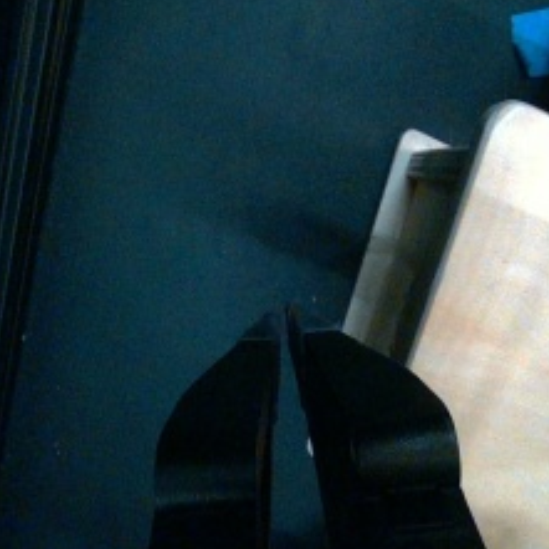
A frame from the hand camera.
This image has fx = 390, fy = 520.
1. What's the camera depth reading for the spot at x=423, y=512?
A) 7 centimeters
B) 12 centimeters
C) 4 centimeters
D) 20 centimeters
A) 7 centimeters
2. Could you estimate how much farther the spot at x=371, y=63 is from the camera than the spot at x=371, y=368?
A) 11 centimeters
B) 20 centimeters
A) 11 centimeters
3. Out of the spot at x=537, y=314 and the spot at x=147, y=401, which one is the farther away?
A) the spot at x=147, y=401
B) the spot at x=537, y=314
A) the spot at x=147, y=401
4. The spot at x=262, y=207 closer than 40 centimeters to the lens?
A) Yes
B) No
A) Yes
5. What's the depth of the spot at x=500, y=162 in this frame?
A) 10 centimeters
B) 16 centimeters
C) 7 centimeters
A) 10 centimeters
